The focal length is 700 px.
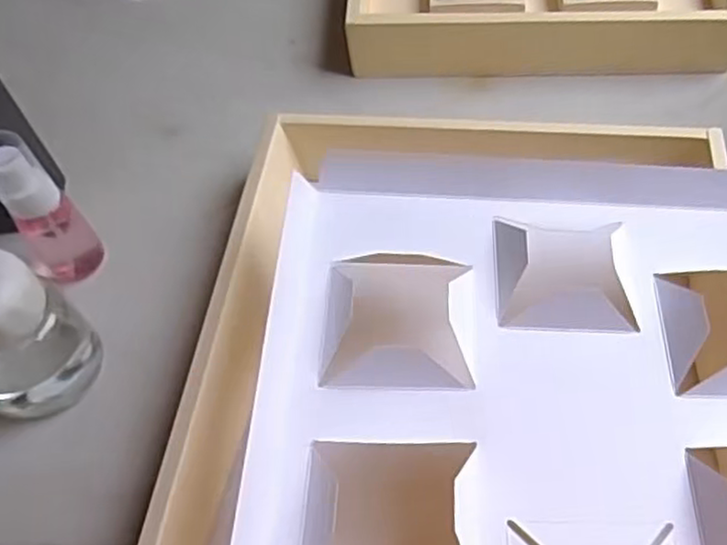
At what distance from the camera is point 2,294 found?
437mm

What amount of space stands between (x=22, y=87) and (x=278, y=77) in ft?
0.714

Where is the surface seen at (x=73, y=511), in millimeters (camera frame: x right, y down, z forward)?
(-173, 148, 449)

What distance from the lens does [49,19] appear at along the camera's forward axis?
2.454ft

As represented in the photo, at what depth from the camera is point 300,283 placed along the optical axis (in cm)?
41.4

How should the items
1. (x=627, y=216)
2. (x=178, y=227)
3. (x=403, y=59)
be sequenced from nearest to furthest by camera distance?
(x=627, y=216)
(x=178, y=227)
(x=403, y=59)

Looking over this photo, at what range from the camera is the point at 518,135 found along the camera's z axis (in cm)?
55.4

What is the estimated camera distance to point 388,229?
45.9cm

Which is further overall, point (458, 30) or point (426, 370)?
point (458, 30)

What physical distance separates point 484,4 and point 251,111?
0.231 meters

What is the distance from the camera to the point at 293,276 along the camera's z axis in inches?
16.15

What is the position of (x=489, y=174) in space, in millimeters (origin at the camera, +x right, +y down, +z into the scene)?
(91, -67, 487)

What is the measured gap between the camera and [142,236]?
58.3 centimetres

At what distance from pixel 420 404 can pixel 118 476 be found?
212mm

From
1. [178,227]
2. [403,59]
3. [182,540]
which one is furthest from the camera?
[403,59]

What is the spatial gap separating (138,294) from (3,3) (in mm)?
385

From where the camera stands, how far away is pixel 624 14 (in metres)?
0.628

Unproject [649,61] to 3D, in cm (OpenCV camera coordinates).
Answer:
(27.0, -19.8, 63.7)

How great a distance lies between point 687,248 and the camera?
0.436 metres

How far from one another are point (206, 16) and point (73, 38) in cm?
12.2

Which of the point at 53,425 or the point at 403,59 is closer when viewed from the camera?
the point at 53,425

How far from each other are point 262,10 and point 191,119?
6.31 inches
